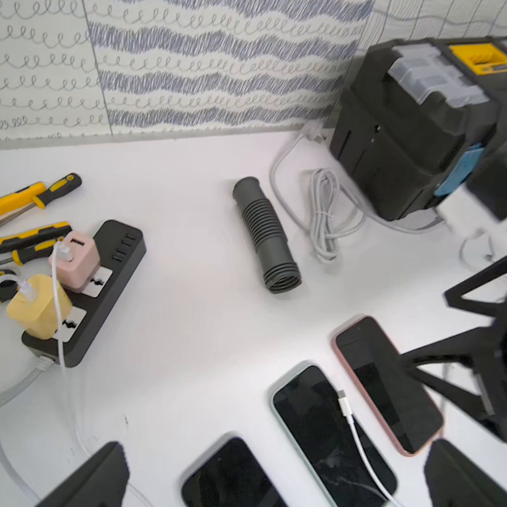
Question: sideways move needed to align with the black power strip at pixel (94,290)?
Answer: Left by 19.4 centimeters.

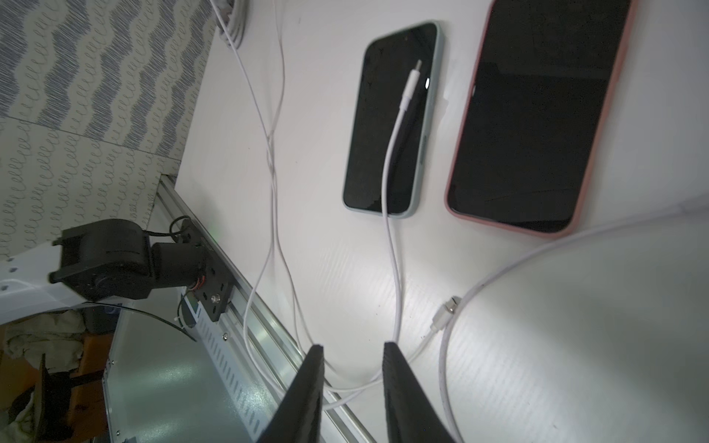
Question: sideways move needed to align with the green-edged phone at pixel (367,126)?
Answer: Right by 1.3 centimeters.

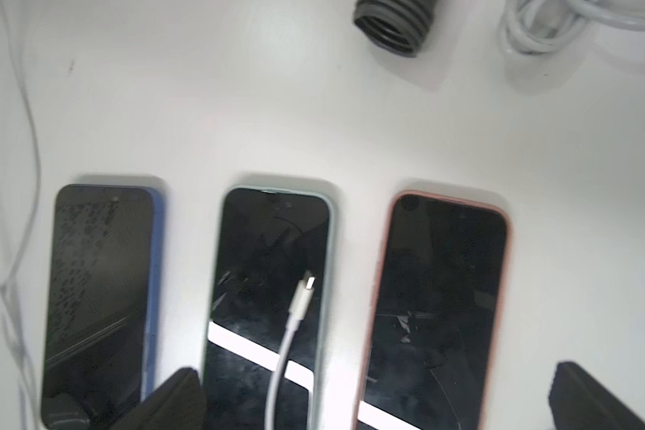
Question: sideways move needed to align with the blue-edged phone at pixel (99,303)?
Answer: Left by 17.7 centimeters.

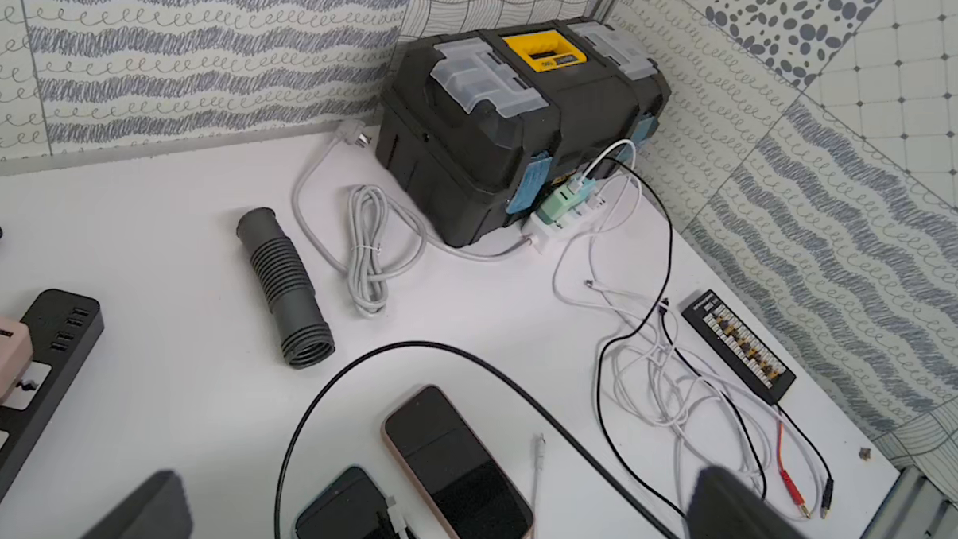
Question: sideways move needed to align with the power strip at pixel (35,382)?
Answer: Left by 30.6 centimeters.

